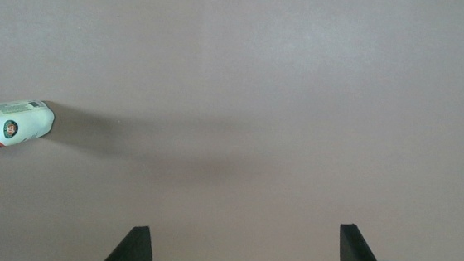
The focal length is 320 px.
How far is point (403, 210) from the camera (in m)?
0.656
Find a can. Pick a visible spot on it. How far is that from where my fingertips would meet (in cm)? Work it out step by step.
Where the fingertips would meet: at (246, 230), depth ≈ 16.4 cm
Can: at (26, 123), depth ≈ 53.6 cm
Ahead = object depth - fingertip depth = 53.6 - 16.4 = 37.2 cm
Right of the fingertips ≈ -39.6 cm
Down from the fingertips ≈ -4.5 cm
Distance = sqrt(ahead^2 + right^2 + down^2) = sqrt(37.2^2 + (-39.6)^2 + (-4.5)^2) = 54.5 cm
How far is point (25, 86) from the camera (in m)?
0.611
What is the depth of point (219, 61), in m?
0.611
